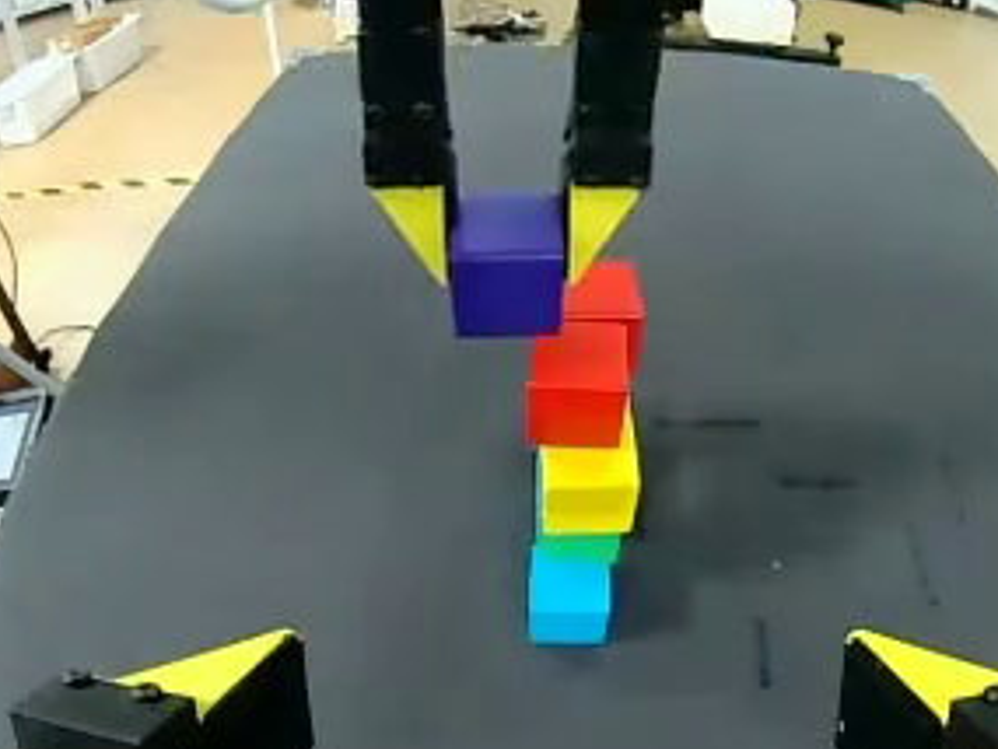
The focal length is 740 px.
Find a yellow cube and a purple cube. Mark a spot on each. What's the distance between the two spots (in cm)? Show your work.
Yellow cube: pixel (590, 488), depth ≈ 23.5 cm
Purple cube: pixel (513, 253), depth ≈ 19.1 cm
Difference across the image ≈ 7.0 cm
Depth difference = 23.5 - 19.1 = 4.4 cm
Distance = sqrt(difference across the image^2 + depth difference^2) = sqrt(7.0^2 + 4.4^2) = 8.3 cm
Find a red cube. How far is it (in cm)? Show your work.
Position in the image: (583, 376)
Opposite edges: (577, 323), (577, 446)
Size in the image = 446 - 323 = 123 px
Physical size ≈ 3.9 cm
Depth = focal length * physical size / size in the image = 740 * 3.9 / 123 = 23.5 cm
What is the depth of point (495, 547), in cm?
31.4
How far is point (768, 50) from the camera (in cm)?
202.3
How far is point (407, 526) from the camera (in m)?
0.318
